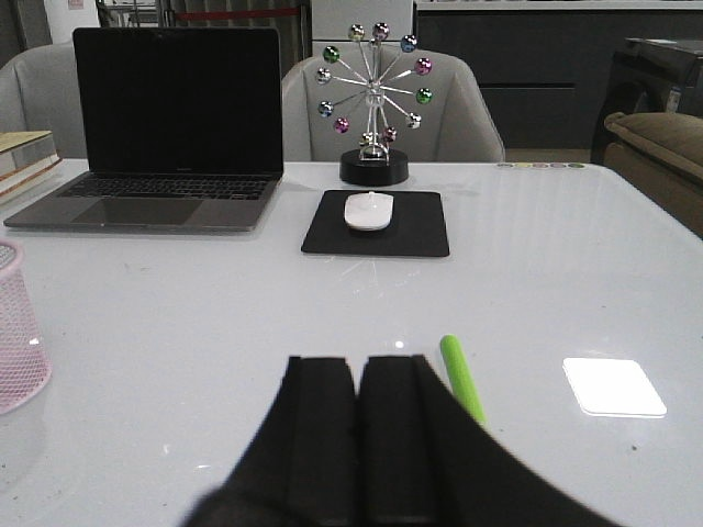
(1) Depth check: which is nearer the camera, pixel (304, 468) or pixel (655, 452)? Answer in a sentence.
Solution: Of pixel (304, 468) and pixel (655, 452), the camera is closer to pixel (304, 468).
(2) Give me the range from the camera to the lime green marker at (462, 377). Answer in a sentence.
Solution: The depth of the lime green marker at (462, 377) is 38.8 cm.
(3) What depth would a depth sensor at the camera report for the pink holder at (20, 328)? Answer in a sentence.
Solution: The pink holder at (20, 328) lies at roughly 36.9 cm from the camera.
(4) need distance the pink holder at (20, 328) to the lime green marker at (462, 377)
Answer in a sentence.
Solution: A string stretched from the pink holder at (20, 328) to the lime green marker at (462, 377) would measure 30.7 cm.
